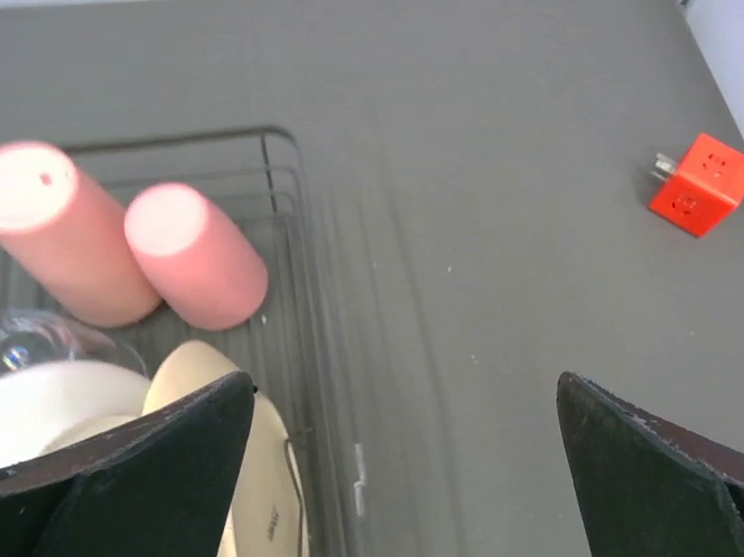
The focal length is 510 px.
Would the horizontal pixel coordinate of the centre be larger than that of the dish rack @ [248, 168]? Yes.
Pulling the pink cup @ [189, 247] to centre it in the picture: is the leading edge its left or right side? Right.
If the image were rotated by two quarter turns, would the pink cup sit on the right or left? Right.
